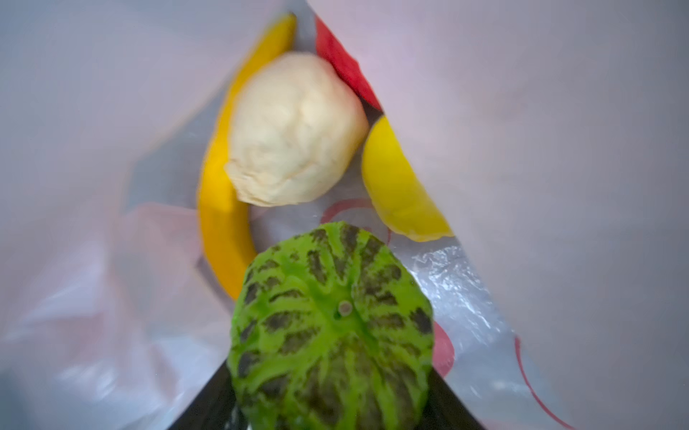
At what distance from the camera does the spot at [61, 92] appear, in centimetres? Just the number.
22.8

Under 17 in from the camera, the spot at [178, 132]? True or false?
true

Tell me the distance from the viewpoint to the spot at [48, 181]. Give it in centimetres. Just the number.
24.0

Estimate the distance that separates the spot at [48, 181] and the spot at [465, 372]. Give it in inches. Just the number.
15.8

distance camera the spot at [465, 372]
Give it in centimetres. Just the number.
15.8

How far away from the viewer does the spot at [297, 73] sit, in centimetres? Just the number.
10.9

